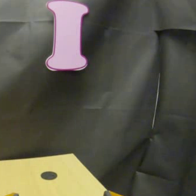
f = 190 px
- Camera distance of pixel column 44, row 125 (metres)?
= 0.736
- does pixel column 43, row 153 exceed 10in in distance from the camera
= yes
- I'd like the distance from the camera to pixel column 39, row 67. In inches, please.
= 27.7
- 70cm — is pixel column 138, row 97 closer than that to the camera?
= no
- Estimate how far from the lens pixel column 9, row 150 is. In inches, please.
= 26.4
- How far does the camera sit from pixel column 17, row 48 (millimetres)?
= 653
